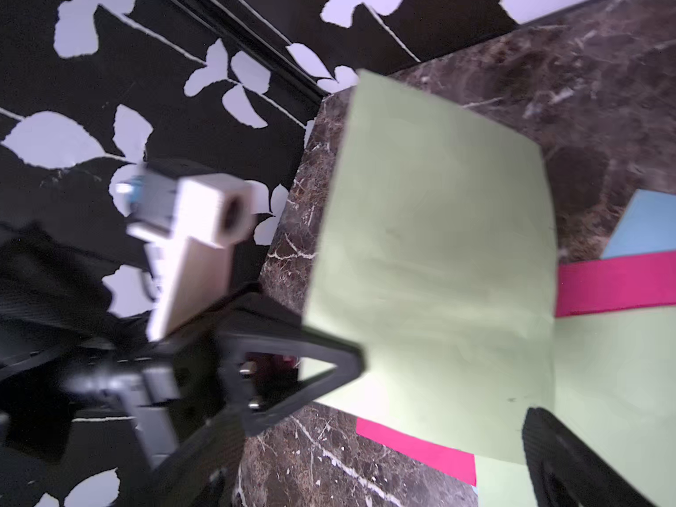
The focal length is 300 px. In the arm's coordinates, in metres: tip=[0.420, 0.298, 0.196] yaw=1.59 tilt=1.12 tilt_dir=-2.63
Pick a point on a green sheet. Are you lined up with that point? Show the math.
Green sheet: pixel (440, 386)
Spot straight below the gripper: (514, 414)
Gap right in the picture ≈ -0.025 m
Gap up in the picture ≈ 0.012 m
Picture right, in the arm's axes = (cos(yaw), sin(yaw)) = (cos(1.59), sin(1.59)) = (-0.019, 1.000)
Picture up, in the arm's axes = (-sin(yaw), cos(yaw)) = (-1.000, -0.019)
Move = gap right × picture right + gap up × picture up = -0.025 × (-0.019, 1.000) + 0.012 × (-1.000, -0.019) = (-0.012, -0.025) m
Goal = tip + move = (0.420, 0.298) + (-0.012, -0.025) = (0.408, 0.273) m
Distance to move = √((-0.012)² + (-0.025)²) = 0.028 m
Lined up (within 0.02 m)? 0.028 ≥ 0.02, so no
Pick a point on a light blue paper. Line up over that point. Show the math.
Light blue paper: pixel (667, 222)
Spot straight below the gripper: (514, 414)
Gap right in the picture ≈ 0.090 m
Gap up in the picture ≈ 0.107 m
Picture right, in the arm's axes = (cos(yaw), sin(yaw)) = (cos(1.59), sin(1.59)) = (-0.019, 1.000)
Picture up, in the arm's axes = (-sin(yaw), cos(yaw)) = (-1.000, -0.019)
Move = gap right × picture right + gap up × picture up = 0.090 × (-0.019, 1.000) + 0.107 × (-1.000, -0.019) = (-0.109, 0.088) m
Goal = tip + move = (0.420, 0.298) + (-0.109, 0.088) = (0.311, 0.386) m
Distance to move = √((-0.109)² + 0.088²) = 0.140 m
Already lined up (within 0.02 m)? 0.140 ≥ 0.02, so no
